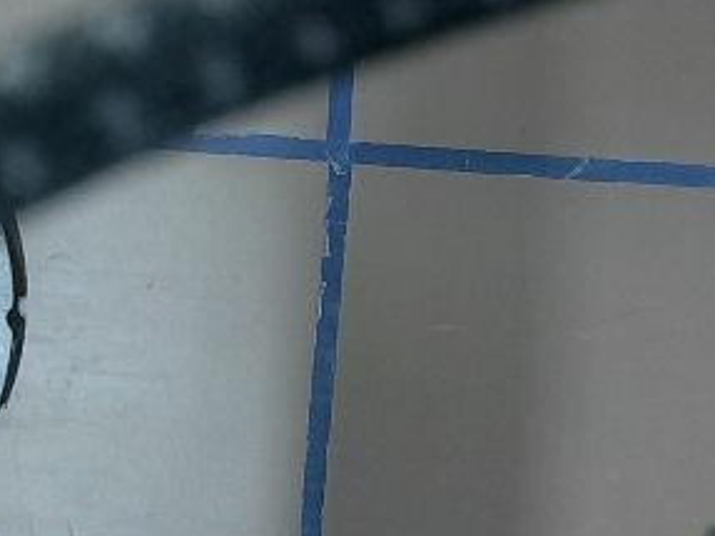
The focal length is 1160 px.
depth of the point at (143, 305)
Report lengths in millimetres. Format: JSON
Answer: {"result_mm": 502}
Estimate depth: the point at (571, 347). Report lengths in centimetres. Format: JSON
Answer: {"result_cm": 52.2}
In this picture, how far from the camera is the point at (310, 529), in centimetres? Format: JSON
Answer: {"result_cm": 52.6}
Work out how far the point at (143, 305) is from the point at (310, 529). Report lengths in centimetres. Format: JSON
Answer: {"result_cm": 12.4}
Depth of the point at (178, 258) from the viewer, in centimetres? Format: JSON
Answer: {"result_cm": 50.0}
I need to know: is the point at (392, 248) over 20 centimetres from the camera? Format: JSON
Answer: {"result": true}
